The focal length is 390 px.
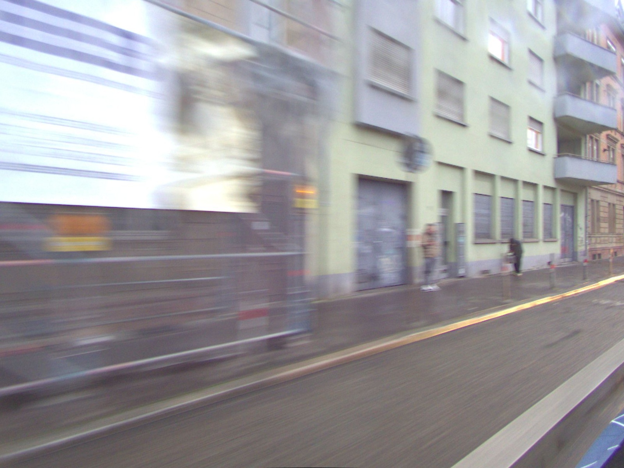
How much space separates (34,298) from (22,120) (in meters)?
2.94

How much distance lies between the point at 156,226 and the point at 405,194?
6.82m

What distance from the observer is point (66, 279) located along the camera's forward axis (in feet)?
18.0

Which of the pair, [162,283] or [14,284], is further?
[162,283]

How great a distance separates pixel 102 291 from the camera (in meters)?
5.68

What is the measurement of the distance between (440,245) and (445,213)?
2.57m

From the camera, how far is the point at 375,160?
31.6ft

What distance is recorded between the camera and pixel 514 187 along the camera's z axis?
15333 mm

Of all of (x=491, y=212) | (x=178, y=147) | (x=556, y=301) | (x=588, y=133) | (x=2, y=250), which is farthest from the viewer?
(x=588, y=133)

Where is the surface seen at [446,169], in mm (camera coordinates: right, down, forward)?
(4191, -1932, 11987)

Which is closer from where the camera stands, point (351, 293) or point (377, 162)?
point (351, 293)

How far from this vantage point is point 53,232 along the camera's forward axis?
540 cm

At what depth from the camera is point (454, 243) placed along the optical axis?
1250 cm

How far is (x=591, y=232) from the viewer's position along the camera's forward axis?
70.0 ft

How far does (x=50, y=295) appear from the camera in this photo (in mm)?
5121

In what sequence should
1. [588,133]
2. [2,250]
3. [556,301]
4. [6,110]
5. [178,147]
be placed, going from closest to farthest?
1. [6,110]
2. [178,147]
3. [2,250]
4. [556,301]
5. [588,133]

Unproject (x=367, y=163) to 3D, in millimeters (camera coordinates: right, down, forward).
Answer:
(1356, -1654, 9434)

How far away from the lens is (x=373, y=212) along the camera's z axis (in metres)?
10.0

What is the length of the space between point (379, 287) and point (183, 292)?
5.40 meters

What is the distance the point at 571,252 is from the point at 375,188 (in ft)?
49.7

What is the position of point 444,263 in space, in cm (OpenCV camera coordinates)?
(428, 89, 1243)

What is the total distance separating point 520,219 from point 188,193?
48.8 ft

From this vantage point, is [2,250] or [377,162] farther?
[377,162]
